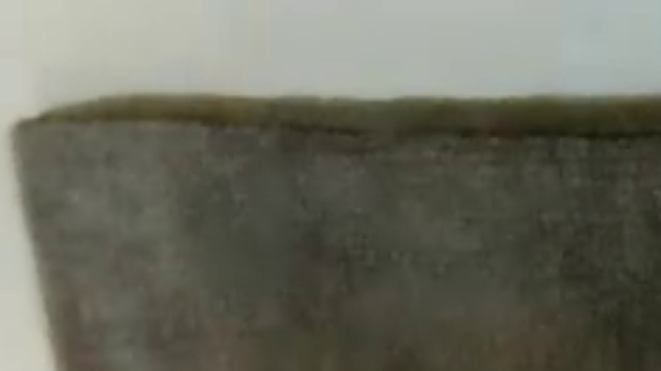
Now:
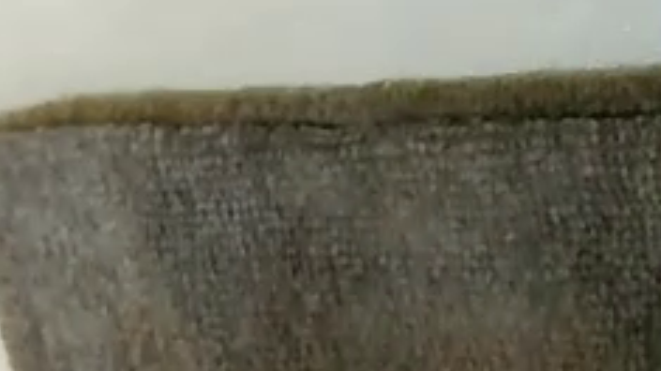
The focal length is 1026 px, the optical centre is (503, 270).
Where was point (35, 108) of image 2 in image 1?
[92, 102]
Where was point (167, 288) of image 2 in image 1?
[200, 270]
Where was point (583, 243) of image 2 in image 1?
[569, 245]
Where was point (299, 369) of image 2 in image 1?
[312, 348]
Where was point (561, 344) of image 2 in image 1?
[545, 334]
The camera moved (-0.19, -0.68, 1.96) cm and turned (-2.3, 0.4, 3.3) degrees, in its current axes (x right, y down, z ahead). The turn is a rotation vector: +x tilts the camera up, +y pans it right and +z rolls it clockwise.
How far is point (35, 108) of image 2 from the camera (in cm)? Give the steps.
In image 1: (92, 102)
Lens distortion: too large to triangulate
Estimated depth ≈ 16.2 cm
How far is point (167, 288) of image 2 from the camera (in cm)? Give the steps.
In image 1: (200, 270)
Lens distortion: too large to triangulate
Estimated depth ≈ 15.2 cm
